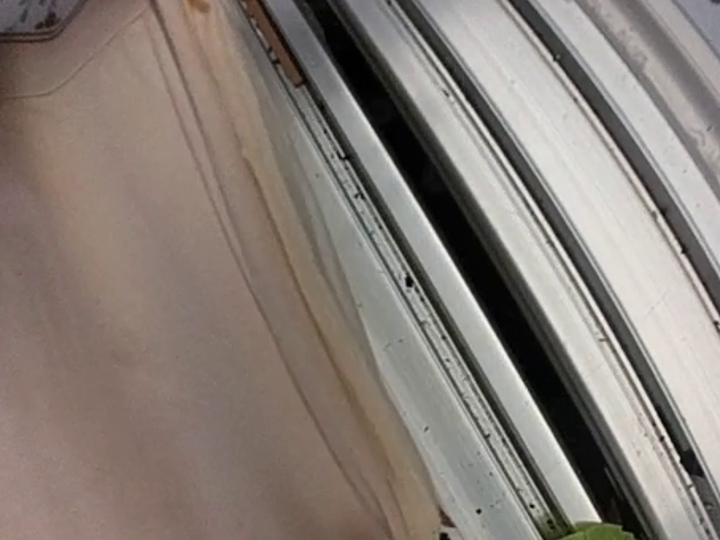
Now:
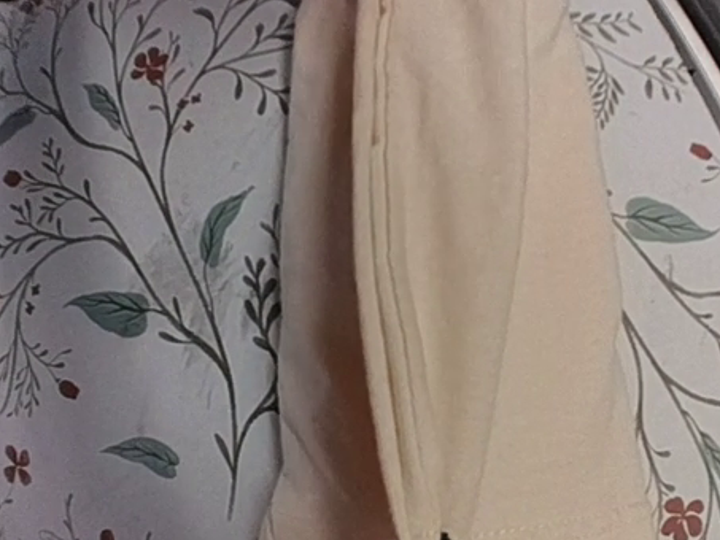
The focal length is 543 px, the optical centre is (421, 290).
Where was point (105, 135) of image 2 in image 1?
out of view
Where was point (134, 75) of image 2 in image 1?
out of view
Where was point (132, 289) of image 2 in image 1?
out of view
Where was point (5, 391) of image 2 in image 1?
out of view
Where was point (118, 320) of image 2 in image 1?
out of view
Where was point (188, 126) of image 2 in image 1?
out of view
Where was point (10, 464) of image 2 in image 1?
out of view
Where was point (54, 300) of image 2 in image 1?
out of view
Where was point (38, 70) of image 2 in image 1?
out of view
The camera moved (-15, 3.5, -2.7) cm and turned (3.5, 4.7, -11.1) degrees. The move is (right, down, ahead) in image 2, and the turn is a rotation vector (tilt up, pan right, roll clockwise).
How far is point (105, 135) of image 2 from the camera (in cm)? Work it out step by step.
Same point in image 1: out of view, so can't triangulate
Estimated depth ≈ 16.1 cm
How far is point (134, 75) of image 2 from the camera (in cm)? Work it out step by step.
Same point in image 1: out of view, so can't triangulate
Estimated depth ≈ 16.5 cm
